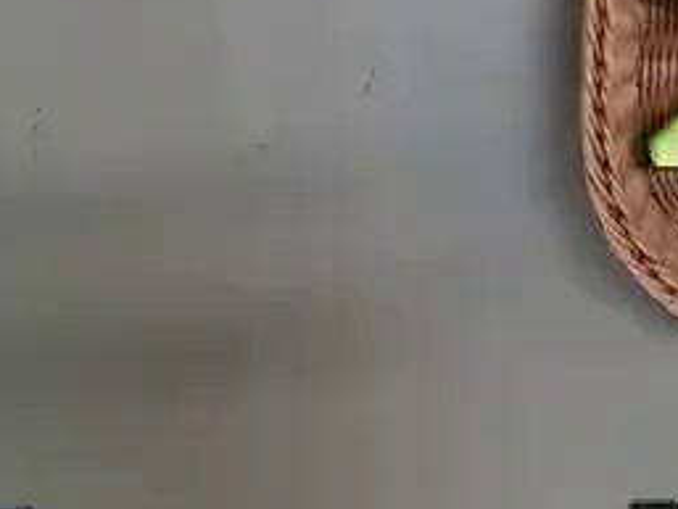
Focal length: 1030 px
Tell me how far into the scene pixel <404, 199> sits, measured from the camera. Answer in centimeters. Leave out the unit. 60
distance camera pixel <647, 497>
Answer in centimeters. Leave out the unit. 63
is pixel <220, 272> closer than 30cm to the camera no
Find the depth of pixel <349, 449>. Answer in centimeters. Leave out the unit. 63
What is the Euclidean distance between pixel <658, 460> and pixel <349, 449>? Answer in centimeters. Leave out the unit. 19
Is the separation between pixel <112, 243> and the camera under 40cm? no
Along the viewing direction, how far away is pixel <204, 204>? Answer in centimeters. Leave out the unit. 61
